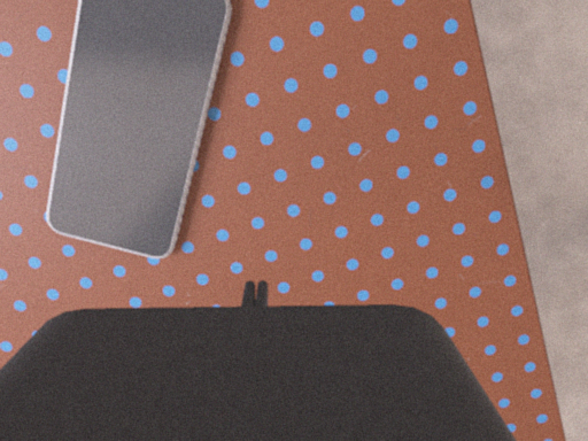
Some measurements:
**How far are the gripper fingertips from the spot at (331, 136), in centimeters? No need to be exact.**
14 cm

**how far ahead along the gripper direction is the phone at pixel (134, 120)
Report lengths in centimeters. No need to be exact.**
12 cm

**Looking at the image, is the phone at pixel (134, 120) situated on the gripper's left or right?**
left

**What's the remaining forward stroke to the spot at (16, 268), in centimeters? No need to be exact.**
12 cm

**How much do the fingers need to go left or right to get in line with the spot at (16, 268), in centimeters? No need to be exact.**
left: 16 cm

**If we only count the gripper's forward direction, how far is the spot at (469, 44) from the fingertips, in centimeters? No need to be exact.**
12 cm

